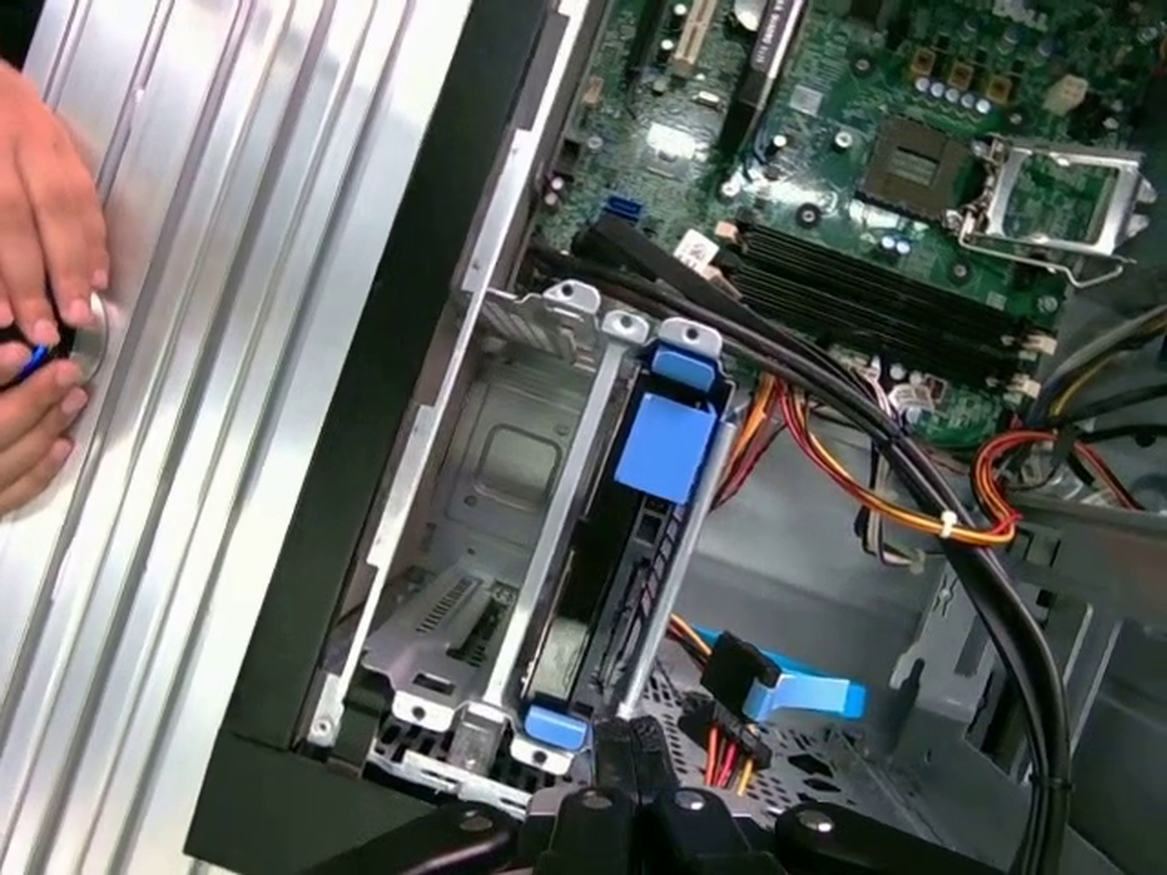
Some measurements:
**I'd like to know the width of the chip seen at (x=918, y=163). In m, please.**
Roughly 0.042 m.

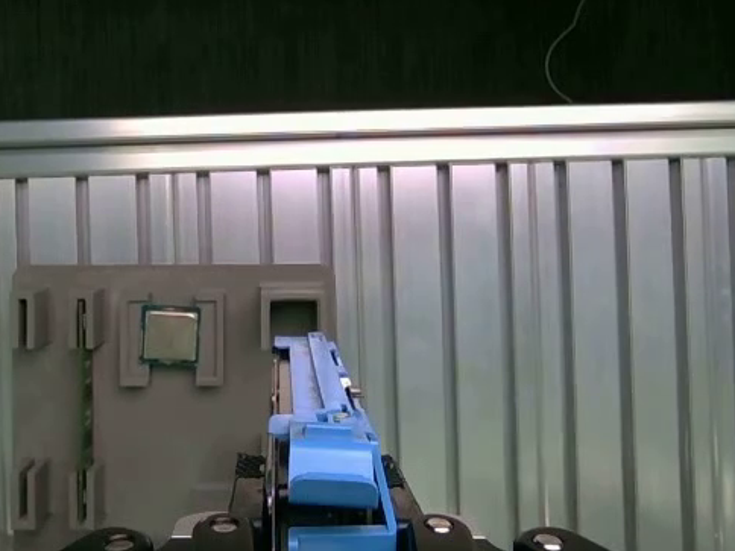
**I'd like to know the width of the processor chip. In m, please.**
Roughly 0.034 m.

